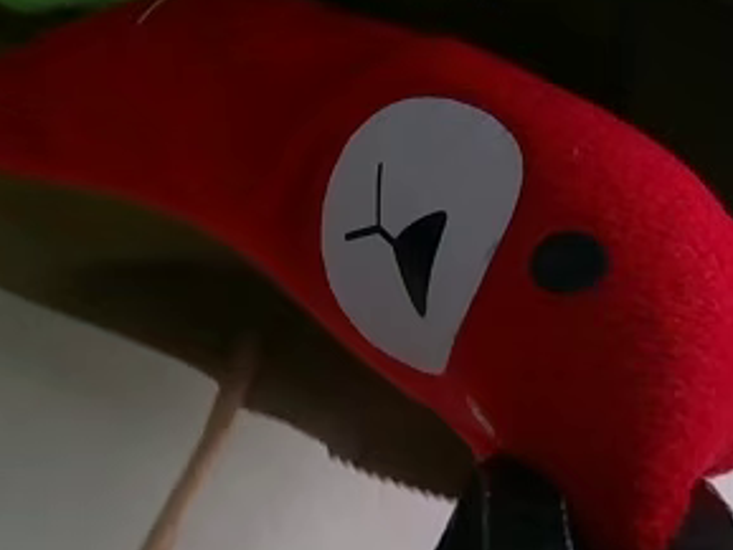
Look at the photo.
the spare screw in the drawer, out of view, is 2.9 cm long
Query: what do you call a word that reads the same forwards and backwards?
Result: a word like that is called a palindrome.
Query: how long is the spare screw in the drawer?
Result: the spare screw is 2.9 cm long.
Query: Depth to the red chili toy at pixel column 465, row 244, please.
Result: 3.7 in from the camera.
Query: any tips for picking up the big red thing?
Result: hold it gently around the body and don't tug on the face details.
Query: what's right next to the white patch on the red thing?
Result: there's a round black dot next to the white patch.
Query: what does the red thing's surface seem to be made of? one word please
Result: fabric
